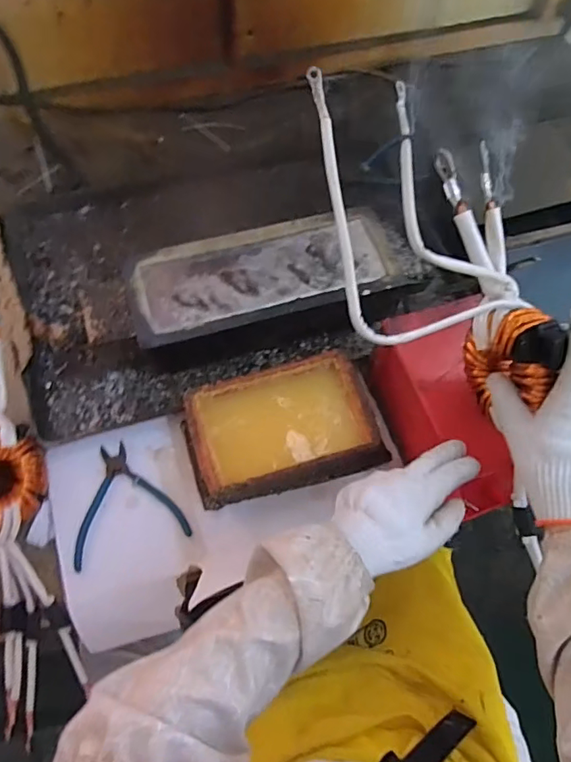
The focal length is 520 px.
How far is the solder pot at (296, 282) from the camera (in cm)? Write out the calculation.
Edges: (132, 307), (401, 240)
Actual size parallel to the image plane ~ 37.4 cm
Size in the image = sqrt((401 - 132)**2 + (307 - 240)**2) = 277 px
Distance from the camera = focal length * actual size / size in the image = 520 * 37.4 / 277 = 70.2 cm
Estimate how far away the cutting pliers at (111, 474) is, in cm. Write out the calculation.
Edges: (122, 442), (77, 572)
Actual size parallel to the image plane ~ 16.1 cm
Size in the image = sqrt((122 - 77)**2 + (572 - 442)**2) = 138 px
Distance from the camera = focal length * actual size / size in the image = 520 * 16.1 / 138 = 60.7 cm
